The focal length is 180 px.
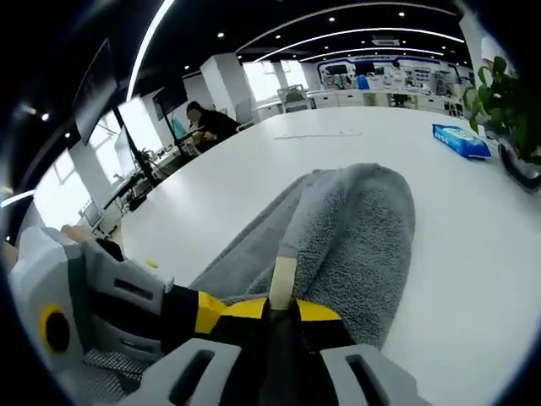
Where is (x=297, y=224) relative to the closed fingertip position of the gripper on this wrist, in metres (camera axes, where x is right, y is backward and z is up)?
(0.006, -0.023, 0.047)

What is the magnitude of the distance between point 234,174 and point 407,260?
39.0 centimetres

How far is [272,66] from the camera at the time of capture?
4.34m

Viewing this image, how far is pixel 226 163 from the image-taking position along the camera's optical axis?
521 mm

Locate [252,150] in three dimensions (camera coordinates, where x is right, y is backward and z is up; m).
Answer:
(-0.080, -0.540, 0.204)

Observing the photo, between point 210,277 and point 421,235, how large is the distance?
0.767 ft

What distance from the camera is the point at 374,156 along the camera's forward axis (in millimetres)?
297

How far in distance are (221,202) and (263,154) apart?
0.22 metres

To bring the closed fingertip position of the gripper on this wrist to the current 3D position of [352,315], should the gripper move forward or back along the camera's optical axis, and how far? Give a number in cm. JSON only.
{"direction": "back", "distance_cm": 2.3}

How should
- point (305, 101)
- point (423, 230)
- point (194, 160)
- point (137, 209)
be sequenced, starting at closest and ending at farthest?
point (423, 230) < point (137, 209) < point (194, 160) < point (305, 101)

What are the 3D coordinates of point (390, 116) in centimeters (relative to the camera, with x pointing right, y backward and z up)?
(45.6, -52.8, 39.5)

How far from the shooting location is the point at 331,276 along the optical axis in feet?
0.41

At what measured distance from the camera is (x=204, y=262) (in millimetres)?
211

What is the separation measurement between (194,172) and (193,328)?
1.984 ft

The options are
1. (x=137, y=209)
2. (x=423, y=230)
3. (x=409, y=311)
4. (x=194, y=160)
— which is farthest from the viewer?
(x=194, y=160)

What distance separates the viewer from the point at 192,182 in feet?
1.63

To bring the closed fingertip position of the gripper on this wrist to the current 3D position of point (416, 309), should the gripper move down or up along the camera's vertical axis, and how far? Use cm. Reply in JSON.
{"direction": "down", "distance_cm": 2.0}

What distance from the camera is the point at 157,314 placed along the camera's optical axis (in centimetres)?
7.7

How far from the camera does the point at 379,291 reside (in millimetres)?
109

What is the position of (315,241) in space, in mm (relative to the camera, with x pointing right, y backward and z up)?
(30, -135, -21)

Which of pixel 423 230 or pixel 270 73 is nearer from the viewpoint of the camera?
pixel 423 230

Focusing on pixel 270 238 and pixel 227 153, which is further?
pixel 227 153

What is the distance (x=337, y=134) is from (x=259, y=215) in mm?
373

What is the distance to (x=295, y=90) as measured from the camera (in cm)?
226.0

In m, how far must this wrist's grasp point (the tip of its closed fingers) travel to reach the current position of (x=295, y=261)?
0.02

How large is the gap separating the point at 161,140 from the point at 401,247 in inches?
167.49
